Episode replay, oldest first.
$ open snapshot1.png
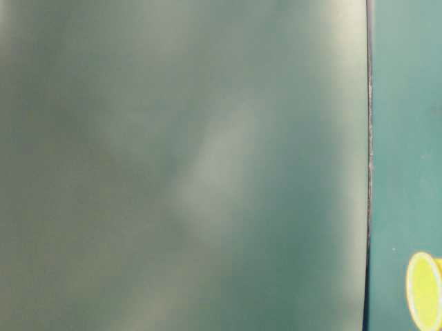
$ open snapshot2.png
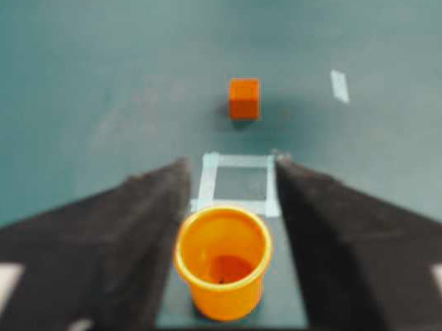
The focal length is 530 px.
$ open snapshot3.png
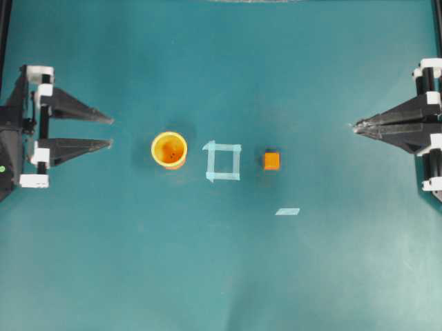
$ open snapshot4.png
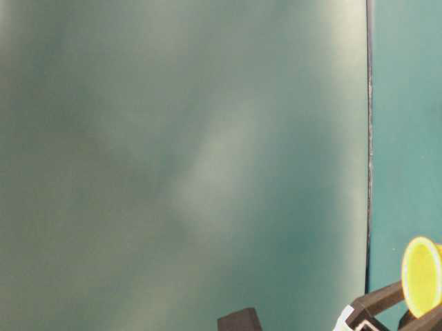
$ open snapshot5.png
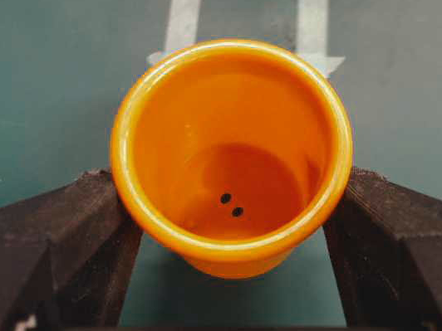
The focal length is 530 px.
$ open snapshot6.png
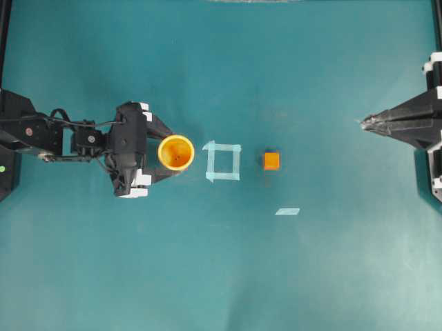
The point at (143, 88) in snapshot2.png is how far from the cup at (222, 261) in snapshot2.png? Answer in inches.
My estimate is 8.1 inches.
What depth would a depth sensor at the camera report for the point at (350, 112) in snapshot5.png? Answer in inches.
Estimated at 7.4 inches.
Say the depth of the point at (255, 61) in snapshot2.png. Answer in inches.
Depth: 20.2 inches.
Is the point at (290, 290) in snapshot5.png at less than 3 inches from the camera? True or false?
False
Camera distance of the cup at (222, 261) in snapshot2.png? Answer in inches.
The camera is 14.2 inches from the cup at (222, 261) in snapshot2.png.
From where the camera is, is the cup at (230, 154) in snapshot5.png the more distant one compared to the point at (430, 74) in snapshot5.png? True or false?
False
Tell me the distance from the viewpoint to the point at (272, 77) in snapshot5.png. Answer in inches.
Looks like 5.4 inches.
